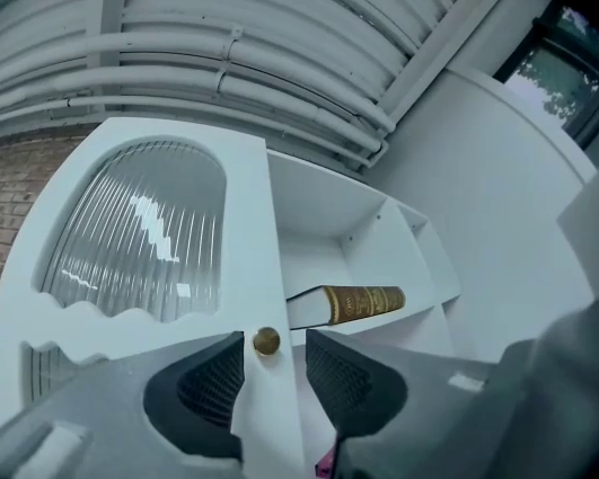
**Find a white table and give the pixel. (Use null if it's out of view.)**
null

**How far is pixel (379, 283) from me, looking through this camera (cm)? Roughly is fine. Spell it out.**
Forty-eight centimetres.

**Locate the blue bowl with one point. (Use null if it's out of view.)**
null

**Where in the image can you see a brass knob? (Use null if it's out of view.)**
(265, 340)

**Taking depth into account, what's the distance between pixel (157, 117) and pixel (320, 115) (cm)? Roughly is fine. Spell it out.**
Eighty-eight centimetres.

